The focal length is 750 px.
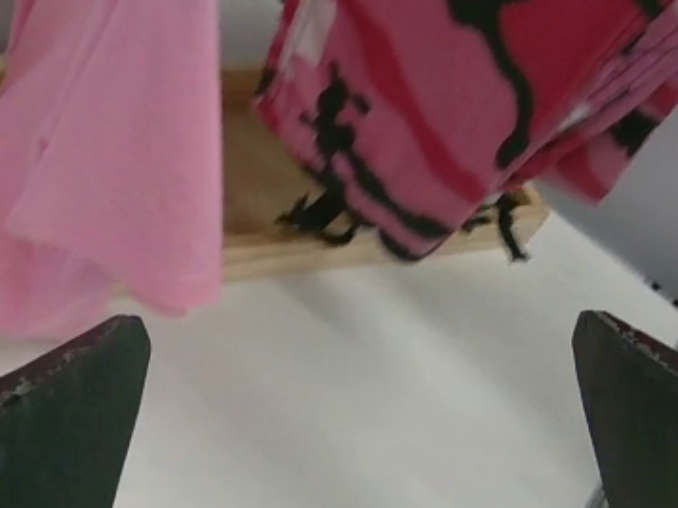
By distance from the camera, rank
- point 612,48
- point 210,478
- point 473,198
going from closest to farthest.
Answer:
1. point 612,48
2. point 473,198
3. point 210,478

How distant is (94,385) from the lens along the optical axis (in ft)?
0.402

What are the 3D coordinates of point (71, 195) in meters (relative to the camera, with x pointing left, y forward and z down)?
(0.127, 0.356, -0.028)

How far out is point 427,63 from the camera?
0.442 metres

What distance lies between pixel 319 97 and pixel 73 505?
425 mm

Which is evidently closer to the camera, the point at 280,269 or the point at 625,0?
the point at 625,0

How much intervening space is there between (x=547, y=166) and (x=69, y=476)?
38.1 cm

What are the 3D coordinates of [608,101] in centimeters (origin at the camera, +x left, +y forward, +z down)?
(-14.5, 39.2, -8.2)

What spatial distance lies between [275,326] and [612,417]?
532mm

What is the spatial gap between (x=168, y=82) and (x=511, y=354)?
0.482 m

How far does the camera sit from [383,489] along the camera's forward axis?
58.3 centimetres

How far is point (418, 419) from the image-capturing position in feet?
2.068

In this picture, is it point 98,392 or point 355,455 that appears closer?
point 98,392

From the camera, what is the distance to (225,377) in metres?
0.602

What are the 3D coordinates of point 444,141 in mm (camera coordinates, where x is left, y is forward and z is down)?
(-66, 457, -69)

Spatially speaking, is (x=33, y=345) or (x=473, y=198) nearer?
(x=473, y=198)

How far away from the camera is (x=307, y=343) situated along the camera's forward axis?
2.111ft

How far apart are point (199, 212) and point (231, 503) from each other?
27.3cm

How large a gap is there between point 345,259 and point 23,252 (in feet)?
0.952

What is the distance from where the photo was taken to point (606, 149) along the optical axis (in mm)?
427

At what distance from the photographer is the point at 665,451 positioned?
0.334 ft

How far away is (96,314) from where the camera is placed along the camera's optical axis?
509 millimetres

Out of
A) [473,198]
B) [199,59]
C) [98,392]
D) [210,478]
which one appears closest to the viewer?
[98,392]
